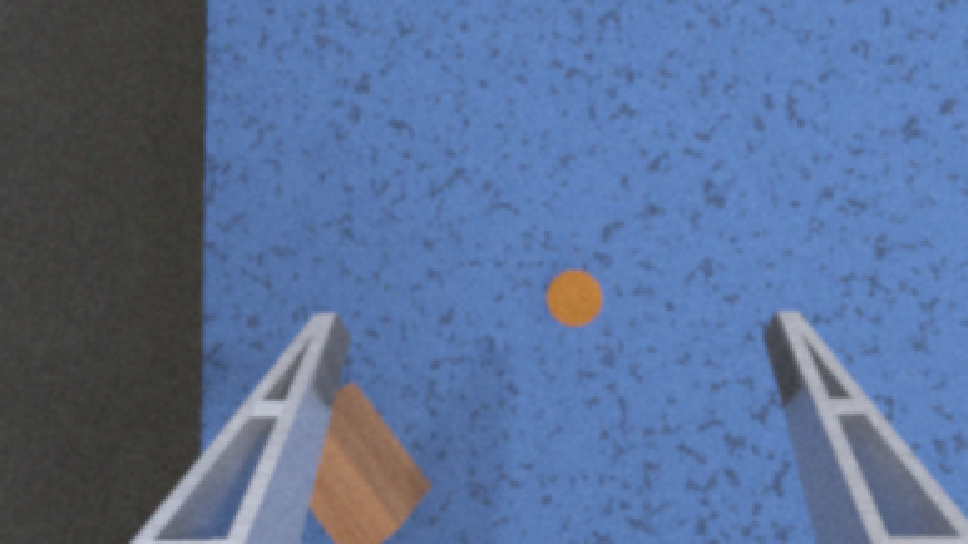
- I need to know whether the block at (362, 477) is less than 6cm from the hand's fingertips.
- No.
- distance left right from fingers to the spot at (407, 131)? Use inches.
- Should be 2.6in left.
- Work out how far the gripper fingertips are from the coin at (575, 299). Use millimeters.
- It measures 106mm.
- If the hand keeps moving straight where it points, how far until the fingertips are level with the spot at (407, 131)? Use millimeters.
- Around 126mm to go.
